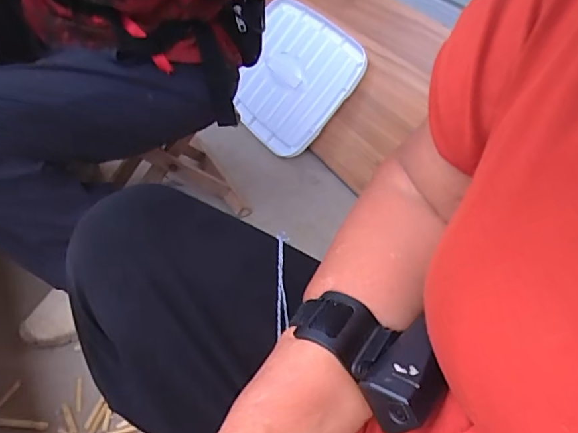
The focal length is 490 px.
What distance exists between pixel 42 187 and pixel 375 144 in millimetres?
668

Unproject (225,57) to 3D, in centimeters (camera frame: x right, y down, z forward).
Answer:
(-9.4, -24.7, 76.4)

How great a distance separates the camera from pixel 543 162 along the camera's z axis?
7.09 inches

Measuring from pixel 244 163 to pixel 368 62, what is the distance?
13.77 inches

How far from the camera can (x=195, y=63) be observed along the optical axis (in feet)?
2.380

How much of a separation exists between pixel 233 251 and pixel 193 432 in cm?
14.8

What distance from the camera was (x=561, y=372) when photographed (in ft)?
0.550

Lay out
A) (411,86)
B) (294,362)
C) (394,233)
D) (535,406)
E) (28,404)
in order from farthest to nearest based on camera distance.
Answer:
(411,86)
(28,404)
(394,233)
(294,362)
(535,406)

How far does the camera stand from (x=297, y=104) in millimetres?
1155

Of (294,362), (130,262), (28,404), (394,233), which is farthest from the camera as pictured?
(28,404)

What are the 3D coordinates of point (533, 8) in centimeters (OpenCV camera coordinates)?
(10.6, -9.0, 20.3)

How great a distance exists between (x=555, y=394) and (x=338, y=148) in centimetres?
96.2

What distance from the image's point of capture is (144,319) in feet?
1.219

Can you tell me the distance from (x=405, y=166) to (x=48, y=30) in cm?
62.3

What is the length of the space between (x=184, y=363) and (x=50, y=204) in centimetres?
38.0

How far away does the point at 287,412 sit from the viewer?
0.251 meters

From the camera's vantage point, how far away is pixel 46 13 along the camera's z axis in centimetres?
71.0

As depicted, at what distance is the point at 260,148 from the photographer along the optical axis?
45.88 inches

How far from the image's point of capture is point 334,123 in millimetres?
1096

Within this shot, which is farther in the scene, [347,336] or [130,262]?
[130,262]

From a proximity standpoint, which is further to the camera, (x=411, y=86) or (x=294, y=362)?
(x=411, y=86)

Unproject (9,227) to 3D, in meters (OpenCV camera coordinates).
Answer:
(-0.350, 0.013, 0.647)
